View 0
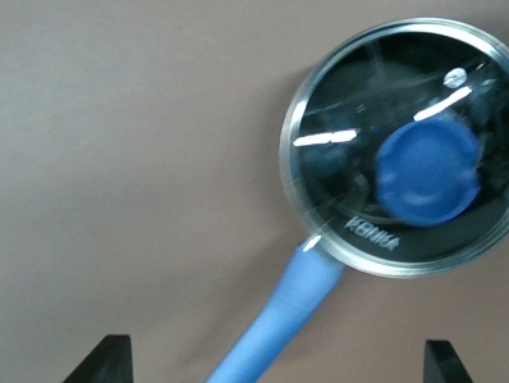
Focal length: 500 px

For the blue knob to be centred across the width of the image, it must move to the left.
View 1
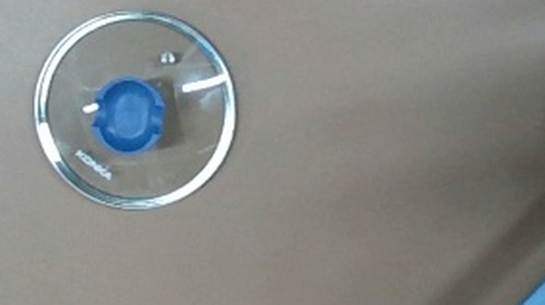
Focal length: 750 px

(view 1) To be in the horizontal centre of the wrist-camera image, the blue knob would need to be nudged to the right.
